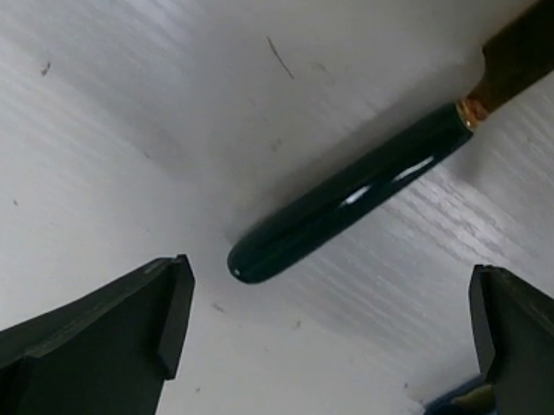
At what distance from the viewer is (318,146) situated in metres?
0.151

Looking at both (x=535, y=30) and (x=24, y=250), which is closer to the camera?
(x=535, y=30)

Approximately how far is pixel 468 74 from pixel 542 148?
2.9cm

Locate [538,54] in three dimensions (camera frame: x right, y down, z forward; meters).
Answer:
(0.057, -0.033, 0.122)

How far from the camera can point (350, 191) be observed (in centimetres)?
15.1

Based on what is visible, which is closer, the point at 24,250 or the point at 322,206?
the point at 322,206

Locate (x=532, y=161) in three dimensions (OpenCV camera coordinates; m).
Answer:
(0.066, -0.012, 0.145)

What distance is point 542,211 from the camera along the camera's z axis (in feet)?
0.508

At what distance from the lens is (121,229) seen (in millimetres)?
180

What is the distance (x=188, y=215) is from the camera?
0.173 m

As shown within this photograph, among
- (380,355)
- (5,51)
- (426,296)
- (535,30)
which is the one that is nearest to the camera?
(535,30)

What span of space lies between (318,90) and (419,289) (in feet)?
0.245

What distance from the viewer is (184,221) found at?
17.4cm

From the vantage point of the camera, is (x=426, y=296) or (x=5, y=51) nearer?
(x=5, y=51)

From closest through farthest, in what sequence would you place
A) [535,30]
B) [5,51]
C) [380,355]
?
[535,30] < [5,51] < [380,355]

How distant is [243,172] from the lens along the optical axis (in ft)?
0.525

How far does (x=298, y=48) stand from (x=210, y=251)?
0.236 feet

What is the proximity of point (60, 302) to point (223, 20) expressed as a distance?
118 millimetres

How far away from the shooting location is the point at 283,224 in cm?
16.2

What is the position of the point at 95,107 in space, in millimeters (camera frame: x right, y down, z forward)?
(-44, -25, 153)

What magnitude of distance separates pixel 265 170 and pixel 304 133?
16mm

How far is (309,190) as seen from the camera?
0.161 m

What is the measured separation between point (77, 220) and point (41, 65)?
4.9cm
